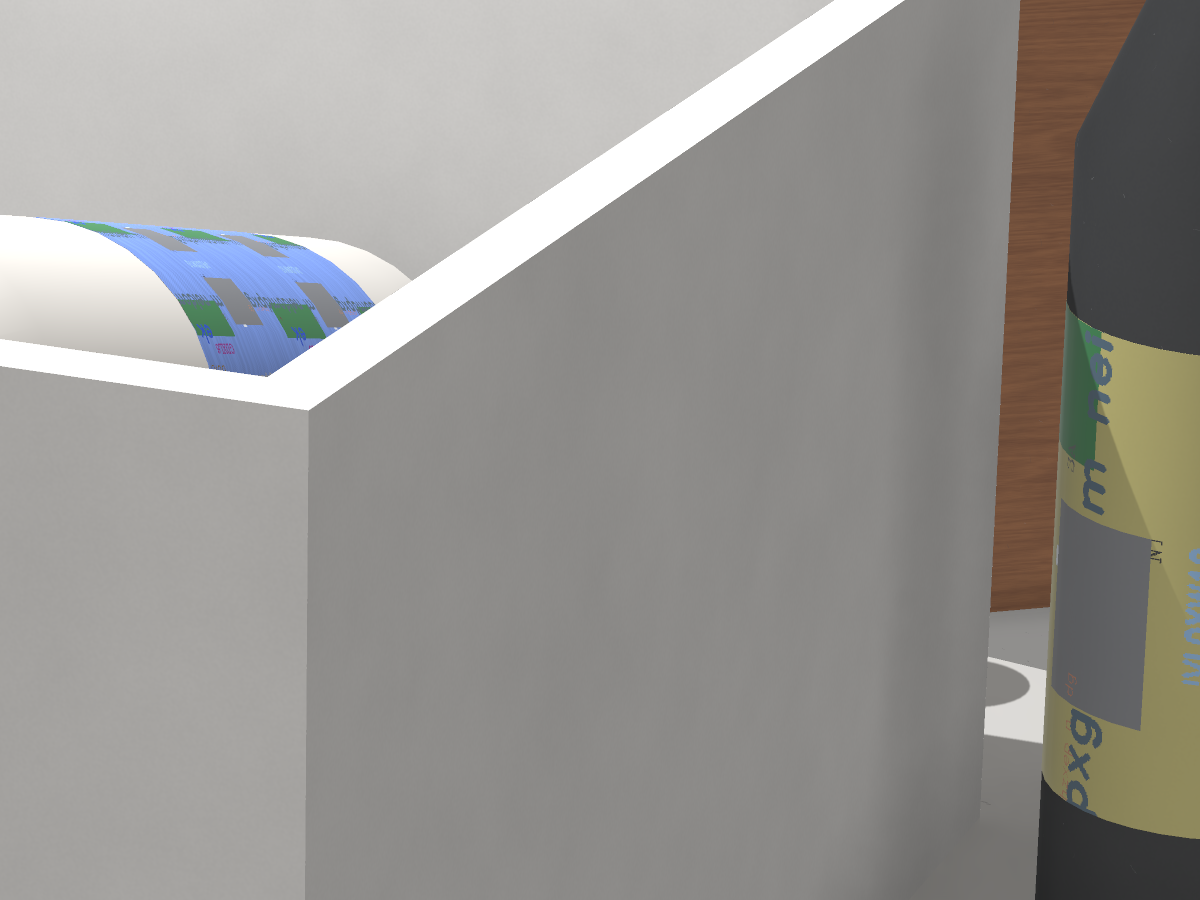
Estimate how far from the lens the point at x=179, y=581 is. I need it in cm.
=> 90.5
Given the point at x=1059, y=344 and the point at x=937, y=521, return the one farther from the camera.
=> point at x=1059, y=344
Which is more close to camera, the point at x=457, y=423 or the point at x=892, y=405?
=> point at x=457, y=423
